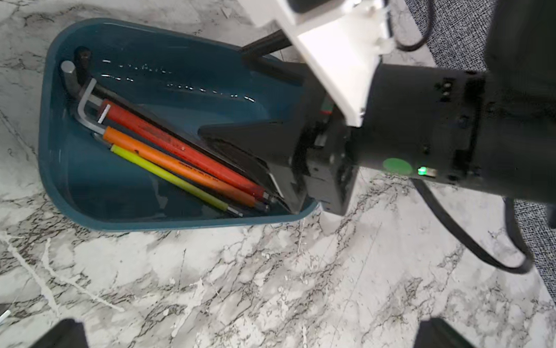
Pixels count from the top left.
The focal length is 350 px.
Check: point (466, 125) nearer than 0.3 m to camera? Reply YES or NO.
YES
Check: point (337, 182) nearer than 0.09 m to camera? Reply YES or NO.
NO
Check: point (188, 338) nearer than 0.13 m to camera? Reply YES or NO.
NO
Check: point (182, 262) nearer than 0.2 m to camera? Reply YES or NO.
NO
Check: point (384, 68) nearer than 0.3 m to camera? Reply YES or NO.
YES
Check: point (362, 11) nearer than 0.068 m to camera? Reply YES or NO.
NO
